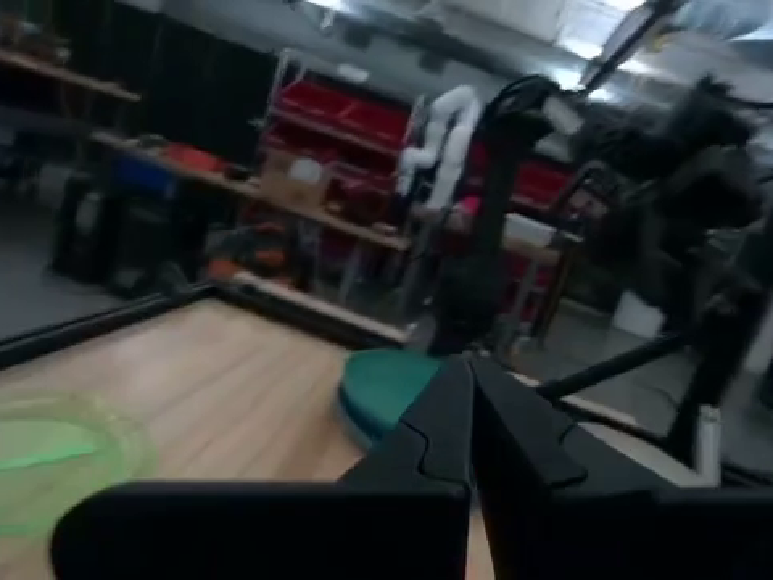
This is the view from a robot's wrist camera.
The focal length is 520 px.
Alignment to the lime green plate seen at <8, 463>, two components please: lateral and vertical. A rough figure will do. Answer in a sentence. Adjust 272mm to the left and 153mm down.
How far in front of the tool tip does the lime green plate seen at <8, 463> sit along the gripper's pointing direction, ignoring sideways offset? A rough figure will do. Tell me briefly. About 169mm along the axis.
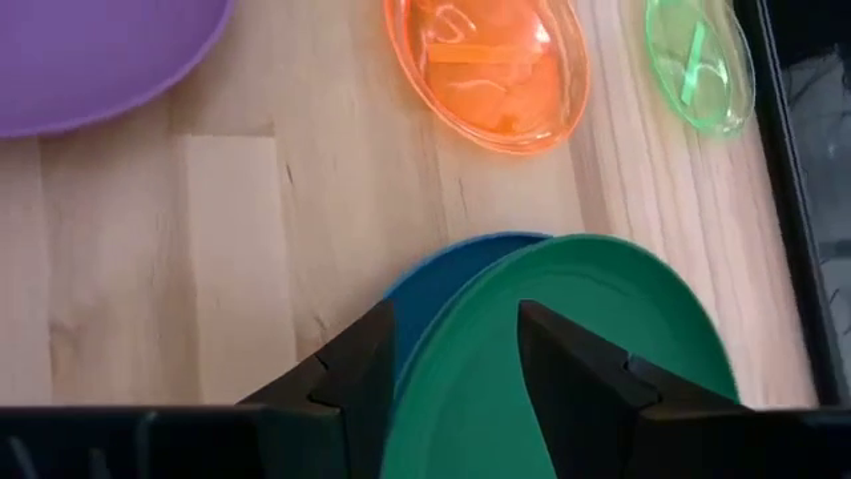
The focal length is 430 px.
How far in front of the tool tip does the blue plate seen at <452, 266> sit along the gripper's pointing direction, ignoring sideways offset? A rough figure will do. Tell me briefly. About 126mm along the axis.
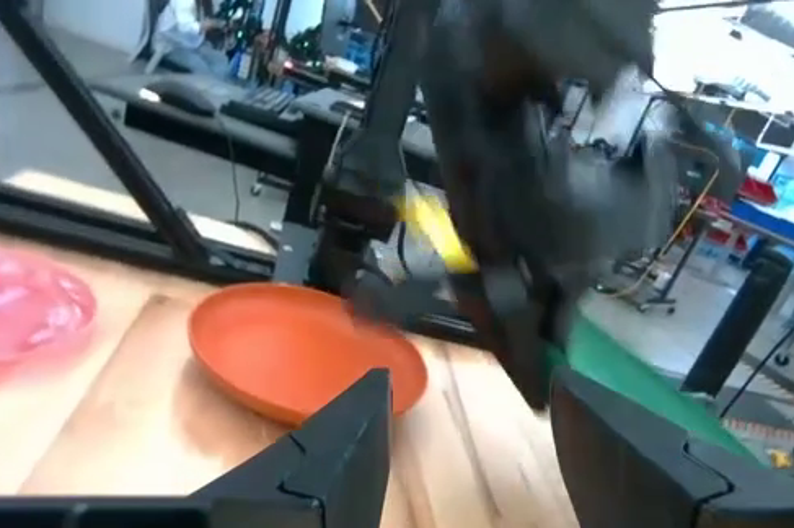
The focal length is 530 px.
How far in front of the tool tip does the red-orange plate seen at <302, 352> sit along the gripper's pointing direction, ignoring sideways offset? A rough figure will do. Tell me briefly. About 318mm along the axis.
